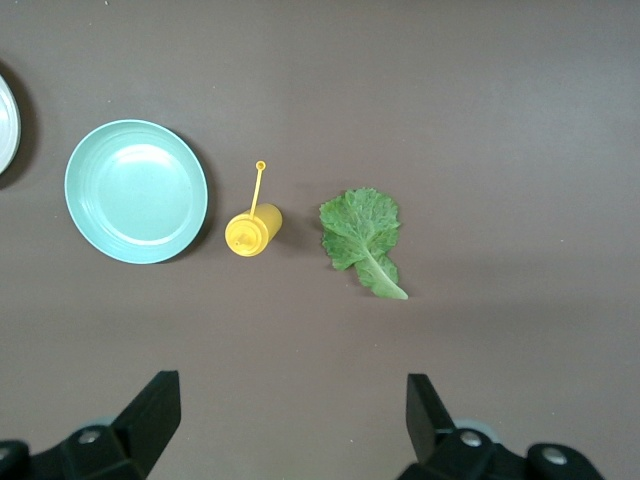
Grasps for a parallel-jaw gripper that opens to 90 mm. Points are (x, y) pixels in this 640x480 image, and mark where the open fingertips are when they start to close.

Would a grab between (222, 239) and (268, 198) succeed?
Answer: Yes

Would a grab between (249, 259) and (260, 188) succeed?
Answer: Yes

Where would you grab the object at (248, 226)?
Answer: [[226, 201], [275, 261]]

